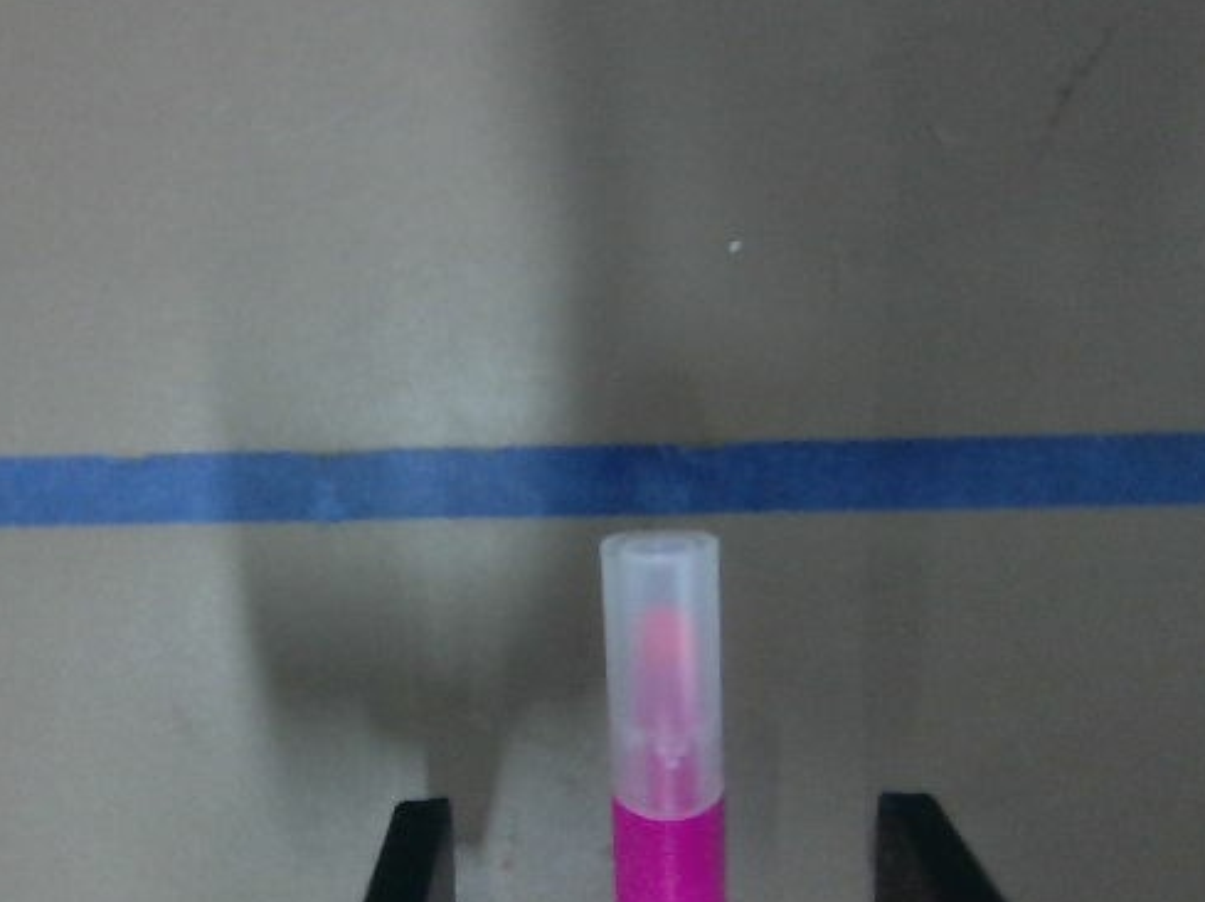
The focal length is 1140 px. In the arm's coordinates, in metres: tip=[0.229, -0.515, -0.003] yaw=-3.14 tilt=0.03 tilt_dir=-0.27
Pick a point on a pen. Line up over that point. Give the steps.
Pen: pixel (661, 575)
Spot straight below the gripper: (662, 855)
Offset right in the picture ~ 0.000 m
Offset up in the picture ~ 0.041 m
Picture right, in the arm's axes = (cos(yaw), sin(yaw)) = (cos(-3.14), sin(-3.14)) = (-1.000, -0.002)
Picture up, in the arm's axes = (-sin(yaw), cos(yaw)) = (0.002, -1.000)
Move = offset right * picture right + offset up * picture up = 0.000 * (-1.000, -0.002) + 0.041 * (0.002, -1.000) = (0.000, -0.041) m
Goal = tip + move = (0.229, -0.515) + (0.000, -0.041) = (0.229, -0.556) m
Length of the move = sqrt(0.000**2 + (-0.041)**2) = 0.041 m
Lined up to begin with (within 0.02 m)? 0.041 >= 0.02, so no
